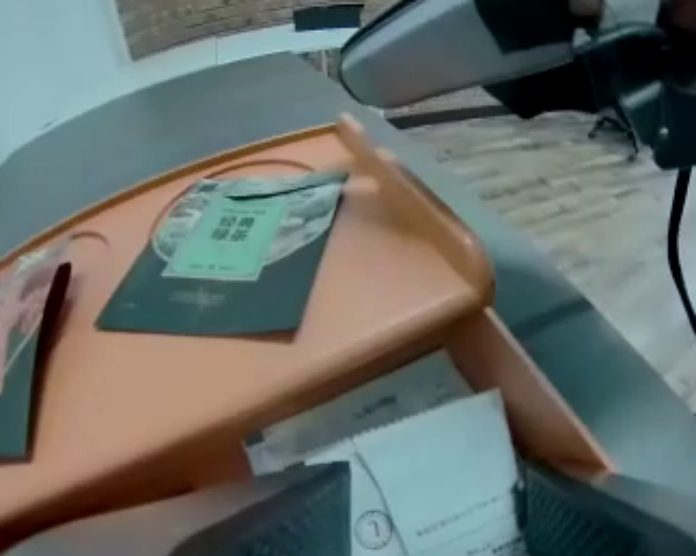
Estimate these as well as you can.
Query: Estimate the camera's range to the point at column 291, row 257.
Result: From where the picture was taken, the point at column 291, row 257 is about 111 mm away.
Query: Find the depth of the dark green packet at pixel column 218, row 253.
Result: The dark green packet at pixel column 218, row 253 is at a depth of 116 mm.
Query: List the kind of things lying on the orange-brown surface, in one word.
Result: Packets
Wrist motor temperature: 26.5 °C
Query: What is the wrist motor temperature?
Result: The wrist motor temperature is 26.5 °C.
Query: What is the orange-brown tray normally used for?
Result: It is normally used for holding or carrying small items.
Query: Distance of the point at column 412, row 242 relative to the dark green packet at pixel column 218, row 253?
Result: The 3D distance between the dark green packet at pixel column 218, row 253 and the point at column 412, row 242 comes to 67 mm.
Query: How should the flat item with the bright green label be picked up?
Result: Gently, by its edge.
